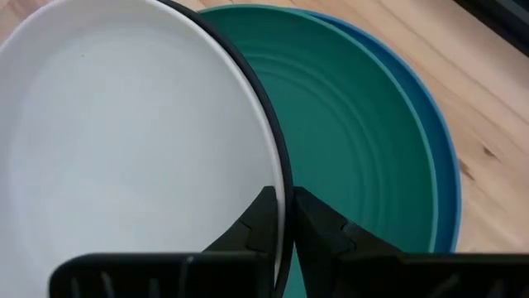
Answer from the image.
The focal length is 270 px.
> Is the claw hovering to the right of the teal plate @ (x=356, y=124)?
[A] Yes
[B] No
B
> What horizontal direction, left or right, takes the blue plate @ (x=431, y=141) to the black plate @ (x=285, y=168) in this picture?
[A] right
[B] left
B
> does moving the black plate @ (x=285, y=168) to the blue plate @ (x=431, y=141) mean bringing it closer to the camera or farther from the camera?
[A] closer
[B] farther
B
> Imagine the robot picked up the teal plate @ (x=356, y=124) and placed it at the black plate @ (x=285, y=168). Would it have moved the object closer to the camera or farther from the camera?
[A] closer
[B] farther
A
